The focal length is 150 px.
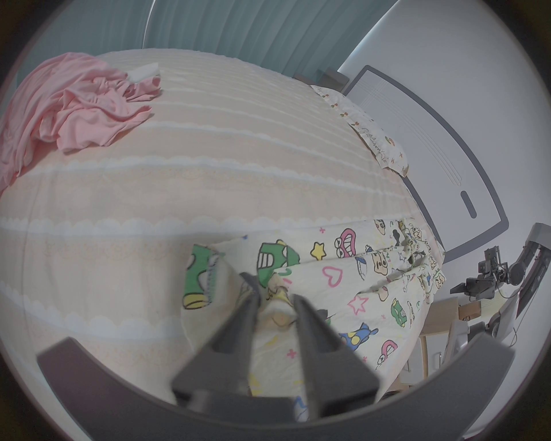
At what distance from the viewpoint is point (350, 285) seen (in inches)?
5.06

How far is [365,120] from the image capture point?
59.1 cm

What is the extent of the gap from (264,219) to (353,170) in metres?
0.305

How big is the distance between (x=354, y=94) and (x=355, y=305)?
4.917 feet

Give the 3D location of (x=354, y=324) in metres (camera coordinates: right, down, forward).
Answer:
(0.077, 0.099, 0.113)

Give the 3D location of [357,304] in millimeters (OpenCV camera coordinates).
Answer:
(81, 82, 122)

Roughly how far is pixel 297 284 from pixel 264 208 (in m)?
0.084

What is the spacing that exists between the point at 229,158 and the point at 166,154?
7.5 centimetres

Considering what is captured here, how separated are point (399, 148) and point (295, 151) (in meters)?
0.750

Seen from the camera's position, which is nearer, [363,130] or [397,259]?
[397,259]

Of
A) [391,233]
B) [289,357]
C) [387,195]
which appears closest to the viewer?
[289,357]

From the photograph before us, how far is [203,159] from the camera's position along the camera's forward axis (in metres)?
0.153

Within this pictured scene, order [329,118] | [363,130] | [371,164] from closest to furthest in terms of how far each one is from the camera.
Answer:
[371,164] → [329,118] → [363,130]

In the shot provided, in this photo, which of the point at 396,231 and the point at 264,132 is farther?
the point at 396,231

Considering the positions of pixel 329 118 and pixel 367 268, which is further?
pixel 329 118

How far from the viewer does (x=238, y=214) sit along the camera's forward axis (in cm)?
14.2

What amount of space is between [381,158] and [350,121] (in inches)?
11.04

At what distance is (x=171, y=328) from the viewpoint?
0.076 m

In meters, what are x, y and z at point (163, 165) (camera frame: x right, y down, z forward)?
(-0.115, -0.057, 0.128)

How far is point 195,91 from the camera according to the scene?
224 millimetres

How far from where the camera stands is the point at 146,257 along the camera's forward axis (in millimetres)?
89

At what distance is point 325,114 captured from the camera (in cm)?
53.4

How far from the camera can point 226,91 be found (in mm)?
274
